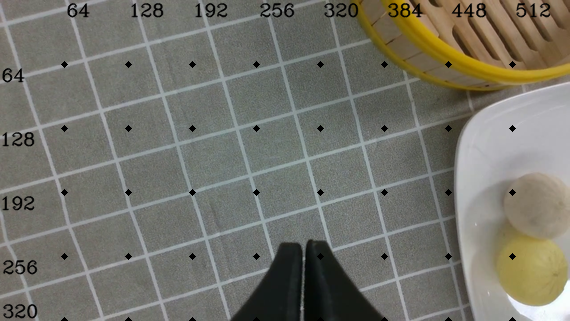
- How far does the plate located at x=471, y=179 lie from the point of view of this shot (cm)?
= 33.0
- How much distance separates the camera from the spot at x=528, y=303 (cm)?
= 31.0
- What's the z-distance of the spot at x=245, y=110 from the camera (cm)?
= 32.0
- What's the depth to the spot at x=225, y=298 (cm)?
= 33.0
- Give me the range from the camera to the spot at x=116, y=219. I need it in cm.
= 31.8
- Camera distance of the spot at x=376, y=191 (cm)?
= 33.3
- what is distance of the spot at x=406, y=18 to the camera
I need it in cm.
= 26.0
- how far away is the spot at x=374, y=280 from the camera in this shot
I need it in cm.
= 33.9
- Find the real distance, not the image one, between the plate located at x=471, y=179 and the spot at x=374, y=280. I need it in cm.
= 11.6
